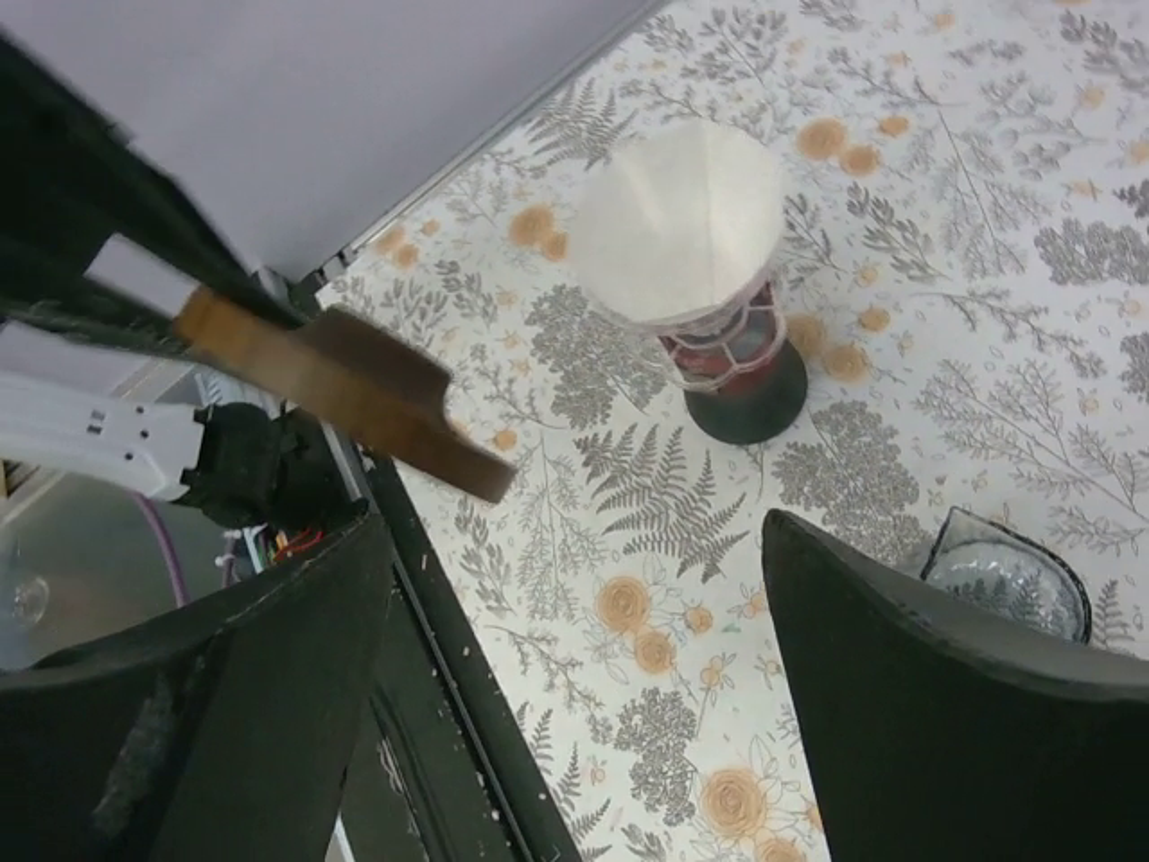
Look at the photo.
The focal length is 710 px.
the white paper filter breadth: 4.1 inches
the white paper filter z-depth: 13.2 inches
